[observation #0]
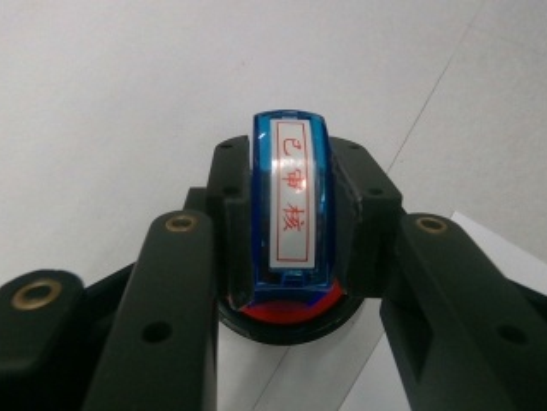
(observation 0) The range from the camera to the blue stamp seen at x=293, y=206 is 10 cm.
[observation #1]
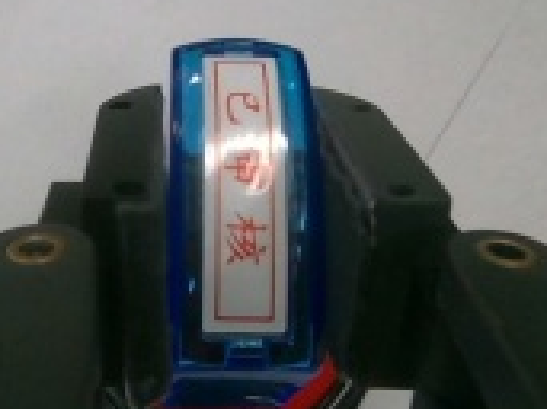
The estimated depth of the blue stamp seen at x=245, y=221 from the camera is 10 cm.
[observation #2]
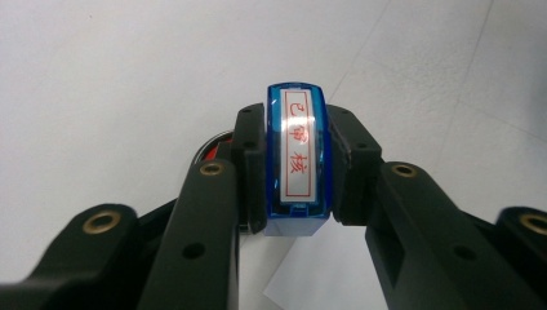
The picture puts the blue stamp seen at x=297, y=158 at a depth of 9 cm.
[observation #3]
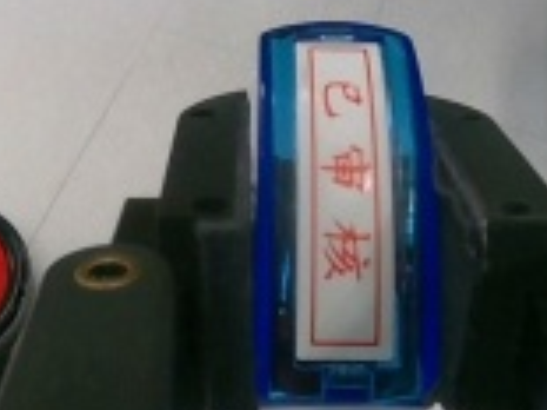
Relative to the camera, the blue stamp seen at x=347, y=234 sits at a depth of 9 cm.
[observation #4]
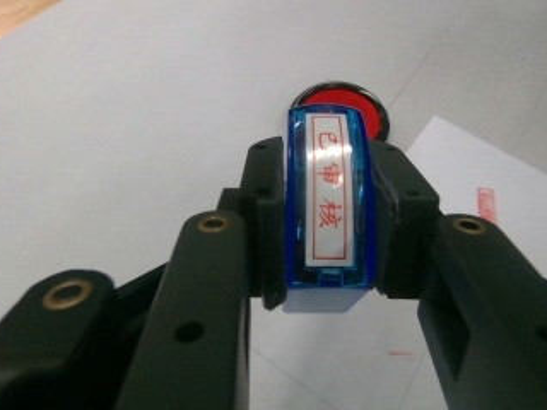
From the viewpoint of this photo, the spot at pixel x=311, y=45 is 31 cm away.
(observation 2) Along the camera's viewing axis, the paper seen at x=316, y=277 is 16 cm out.
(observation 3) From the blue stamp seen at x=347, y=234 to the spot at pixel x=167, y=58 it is 25 cm.
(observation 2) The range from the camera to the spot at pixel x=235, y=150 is 8 cm.
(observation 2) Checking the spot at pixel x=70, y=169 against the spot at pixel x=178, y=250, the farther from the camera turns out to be the spot at pixel x=70, y=169.
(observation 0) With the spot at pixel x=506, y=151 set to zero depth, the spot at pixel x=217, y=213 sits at -8 cm.
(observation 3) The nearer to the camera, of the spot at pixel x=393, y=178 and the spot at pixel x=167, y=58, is the spot at pixel x=393, y=178.
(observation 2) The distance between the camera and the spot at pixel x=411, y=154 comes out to 21 cm.
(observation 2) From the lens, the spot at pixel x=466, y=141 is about 21 cm away.
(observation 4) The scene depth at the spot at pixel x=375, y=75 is 29 cm.
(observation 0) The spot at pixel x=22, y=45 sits 19 cm from the camera.
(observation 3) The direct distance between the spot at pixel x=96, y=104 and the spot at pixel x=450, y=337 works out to 24 cm.
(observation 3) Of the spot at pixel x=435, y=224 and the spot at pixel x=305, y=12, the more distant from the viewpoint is the spot at pixel x=305, y=12.
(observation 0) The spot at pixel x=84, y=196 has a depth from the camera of 16 cm.
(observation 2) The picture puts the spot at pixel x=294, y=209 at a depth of 9 cm.
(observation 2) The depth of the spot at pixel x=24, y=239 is 16 cm.
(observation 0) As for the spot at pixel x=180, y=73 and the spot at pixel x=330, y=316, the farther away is the spot at pixel x=180, y=73.
